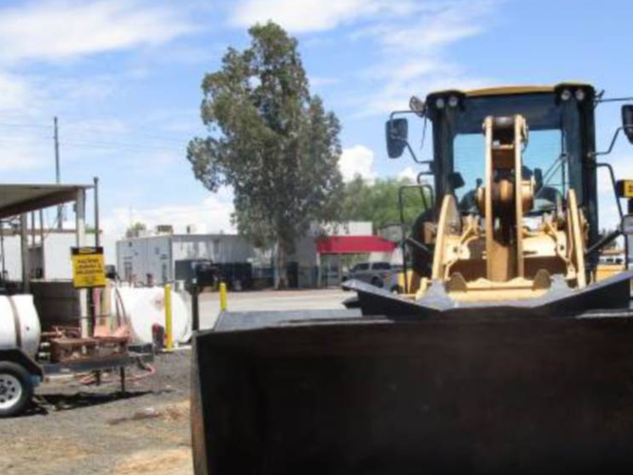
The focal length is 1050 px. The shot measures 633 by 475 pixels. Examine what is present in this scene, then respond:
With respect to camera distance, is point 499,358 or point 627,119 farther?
point 627,119

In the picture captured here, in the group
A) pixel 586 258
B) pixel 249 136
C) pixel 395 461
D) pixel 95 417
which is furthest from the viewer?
pixel 249 136

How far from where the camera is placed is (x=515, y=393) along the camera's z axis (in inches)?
205

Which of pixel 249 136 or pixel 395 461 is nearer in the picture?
pixel 395 461

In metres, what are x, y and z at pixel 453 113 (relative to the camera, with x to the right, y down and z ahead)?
(0.99, -0.90, 7.56)

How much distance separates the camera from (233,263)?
6224cm

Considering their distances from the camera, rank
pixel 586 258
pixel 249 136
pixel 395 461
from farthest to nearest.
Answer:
pixel 249 136, pixel 586 258, pixel 395 461

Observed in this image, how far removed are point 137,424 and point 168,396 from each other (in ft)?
7.02

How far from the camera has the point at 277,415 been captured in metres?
5.39

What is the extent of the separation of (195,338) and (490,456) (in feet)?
5.71

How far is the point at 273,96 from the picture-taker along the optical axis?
57.9 m

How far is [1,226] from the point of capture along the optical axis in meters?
18.7

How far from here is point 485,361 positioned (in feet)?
16.9

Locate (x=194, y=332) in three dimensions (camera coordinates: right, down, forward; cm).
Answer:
(-56, 44, 485)

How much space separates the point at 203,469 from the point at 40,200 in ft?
39.6

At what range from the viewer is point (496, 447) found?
532 cm

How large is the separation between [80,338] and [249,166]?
44277mm

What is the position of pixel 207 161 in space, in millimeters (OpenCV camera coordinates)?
(-5903, -4138, 58487)

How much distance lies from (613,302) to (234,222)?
188 ft

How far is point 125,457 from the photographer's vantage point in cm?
971

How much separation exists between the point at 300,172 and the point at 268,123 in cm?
317

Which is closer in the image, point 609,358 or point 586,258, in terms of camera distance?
point 609,358

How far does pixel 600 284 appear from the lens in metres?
4.31
